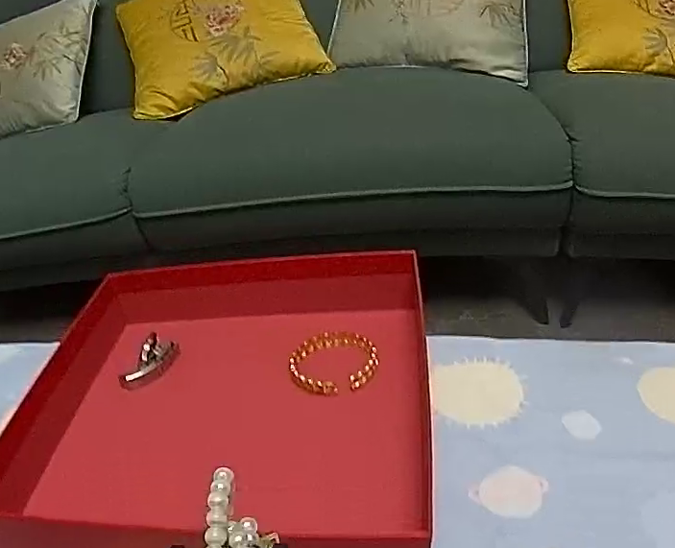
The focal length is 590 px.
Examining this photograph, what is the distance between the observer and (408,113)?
0.938 metres

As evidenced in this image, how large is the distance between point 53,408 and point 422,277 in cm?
95.1

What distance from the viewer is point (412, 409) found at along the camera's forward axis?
13.81 inches

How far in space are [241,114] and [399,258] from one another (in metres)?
0.693

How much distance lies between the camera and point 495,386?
36.2cm

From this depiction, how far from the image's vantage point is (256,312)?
17.79 inches

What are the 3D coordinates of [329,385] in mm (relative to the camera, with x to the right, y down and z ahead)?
(-5, 70, 369)

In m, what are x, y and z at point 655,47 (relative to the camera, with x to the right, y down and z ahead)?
(0.661, -0.495, 1.030)

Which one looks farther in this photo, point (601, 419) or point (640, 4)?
point (640, 4)

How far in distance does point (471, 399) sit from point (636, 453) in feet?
0.355

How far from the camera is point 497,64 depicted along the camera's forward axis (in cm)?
112.6

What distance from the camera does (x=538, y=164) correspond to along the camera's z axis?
33.54 inches

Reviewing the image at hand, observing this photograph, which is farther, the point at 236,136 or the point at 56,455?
the point at 236,136

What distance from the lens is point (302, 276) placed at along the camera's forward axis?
43.5 centimetres

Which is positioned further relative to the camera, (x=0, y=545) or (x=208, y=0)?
(x=208, y=0)

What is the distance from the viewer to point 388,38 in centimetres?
117.1

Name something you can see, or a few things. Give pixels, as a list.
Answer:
- red tray (189, 533)
- gold bangle (335, 364)

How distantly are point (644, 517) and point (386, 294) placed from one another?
24.0 cm
